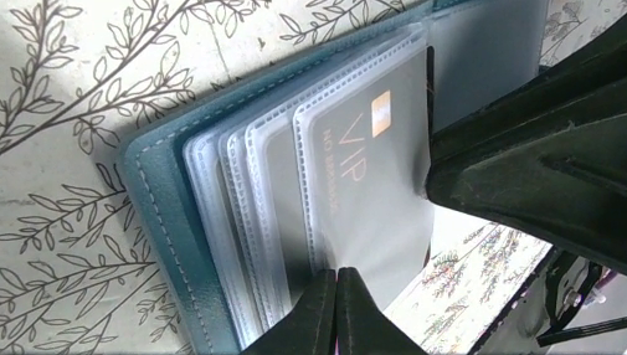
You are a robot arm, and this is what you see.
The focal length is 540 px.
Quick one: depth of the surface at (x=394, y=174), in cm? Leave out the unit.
15.9
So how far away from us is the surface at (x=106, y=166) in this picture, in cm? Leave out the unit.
11.0
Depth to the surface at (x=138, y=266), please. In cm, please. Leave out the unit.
12.4
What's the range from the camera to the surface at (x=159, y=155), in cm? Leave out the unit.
11.3
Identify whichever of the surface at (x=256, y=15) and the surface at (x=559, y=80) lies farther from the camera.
surface at (x=559, y=80)
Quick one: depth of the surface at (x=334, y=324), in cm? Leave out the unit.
10.8
